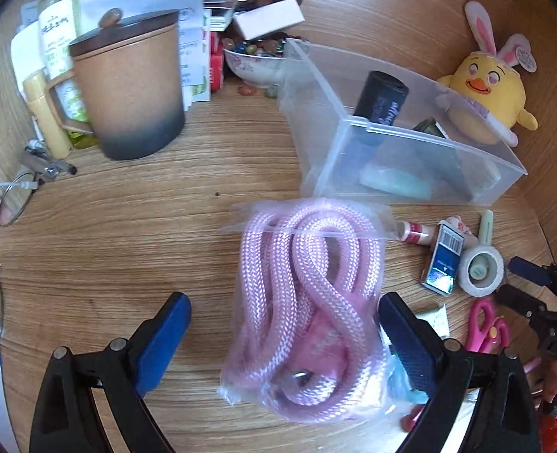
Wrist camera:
Prompt: For this image, determine the depth of the surface at 344,363. Measure in meters. Round it. Tell me briefly.
Response: 0.09 m from the camera.

Prompt: What is the distance between the camera and the surface at 210,263, in meters? Round it. Tell me briefly.
Response: Close to 0.14 m.

Prompt: Could you work out the distance between the surface at 322,158 and the surface at 344,363, in meters? Round it. Tell me briefly.
Response: Estimated: 0.11 m.

